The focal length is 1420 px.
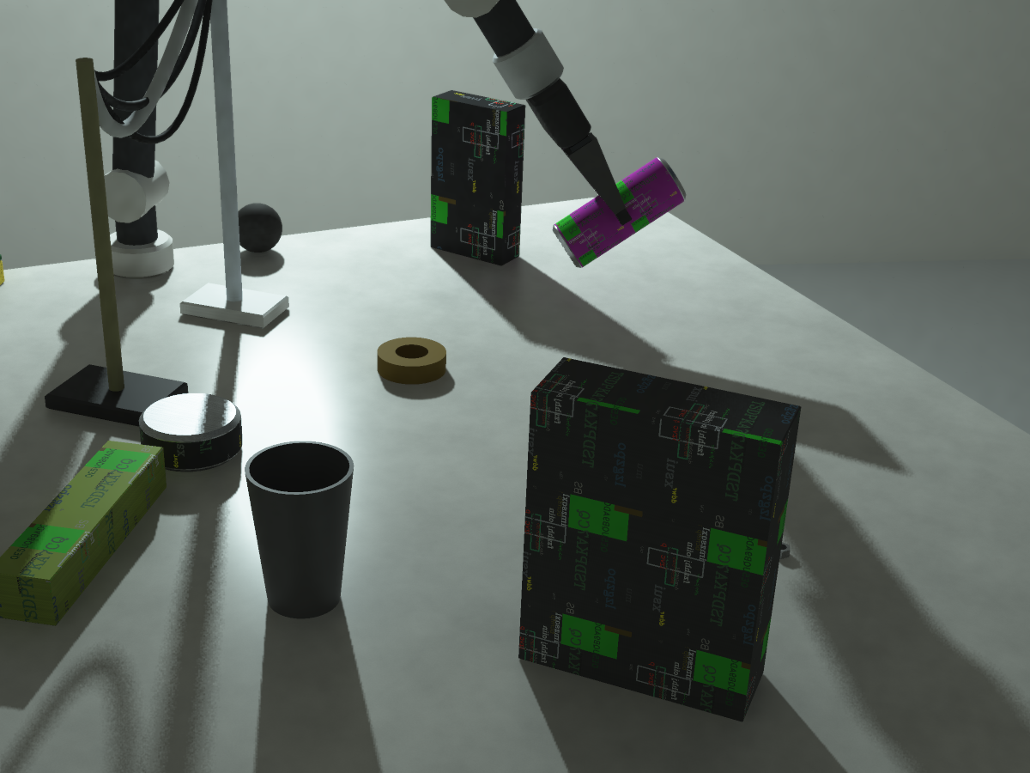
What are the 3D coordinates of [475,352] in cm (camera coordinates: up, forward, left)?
(3.4, 141.5, 4.0)

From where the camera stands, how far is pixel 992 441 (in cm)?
128.6

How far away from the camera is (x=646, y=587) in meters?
0.908

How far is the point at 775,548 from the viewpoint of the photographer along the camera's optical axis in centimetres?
89.9

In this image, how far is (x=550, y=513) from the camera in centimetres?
91.3

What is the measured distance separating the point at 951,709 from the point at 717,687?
162 mm

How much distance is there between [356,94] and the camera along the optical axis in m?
3.842

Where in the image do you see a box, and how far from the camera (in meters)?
[79,532], 1.025 meters

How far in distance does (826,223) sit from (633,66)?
78.1cm

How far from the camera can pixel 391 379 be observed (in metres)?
1.348

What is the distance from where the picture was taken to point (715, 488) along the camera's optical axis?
858mm

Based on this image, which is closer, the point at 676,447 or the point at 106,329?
the point at 676,447

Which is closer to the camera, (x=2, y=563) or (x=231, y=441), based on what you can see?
(x=2, y=563)

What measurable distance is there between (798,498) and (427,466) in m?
0.313

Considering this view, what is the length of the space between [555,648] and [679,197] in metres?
0.618

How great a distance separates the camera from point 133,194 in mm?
1510

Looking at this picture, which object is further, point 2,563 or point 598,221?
point 598,221

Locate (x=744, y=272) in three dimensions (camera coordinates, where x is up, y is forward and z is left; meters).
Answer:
(0.132, 1.637, -0.266)
